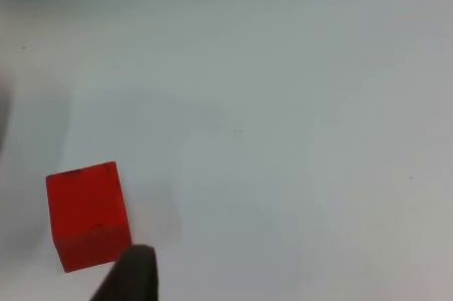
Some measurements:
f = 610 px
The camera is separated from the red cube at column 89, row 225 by 39 centimetres.
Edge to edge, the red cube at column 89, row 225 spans 5 centimetres.
